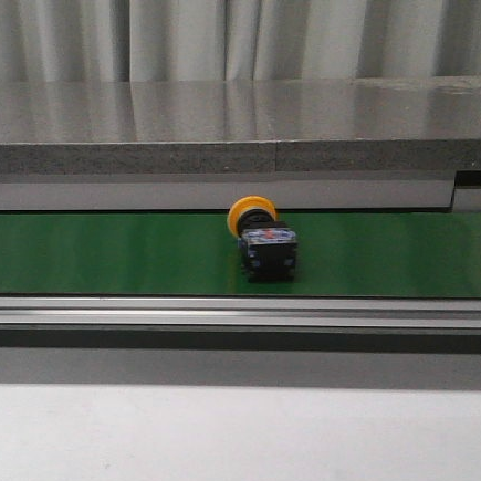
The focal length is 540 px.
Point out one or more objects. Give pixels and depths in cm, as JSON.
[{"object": "grey conveyor rear rail", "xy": [464, 190], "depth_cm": 67.2}, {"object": "aluminium conveyor front rail", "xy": [14, 312], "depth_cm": 36.9}]
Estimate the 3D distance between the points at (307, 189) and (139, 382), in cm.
38.9
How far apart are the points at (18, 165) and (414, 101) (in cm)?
95.6
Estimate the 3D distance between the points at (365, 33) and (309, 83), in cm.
15.3
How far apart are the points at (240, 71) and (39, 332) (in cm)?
93.7
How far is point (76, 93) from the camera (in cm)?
127.2
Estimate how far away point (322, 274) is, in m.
0.375
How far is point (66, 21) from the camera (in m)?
1.221
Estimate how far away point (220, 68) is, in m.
1.209
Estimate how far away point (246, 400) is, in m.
0.362
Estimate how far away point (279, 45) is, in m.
1.199
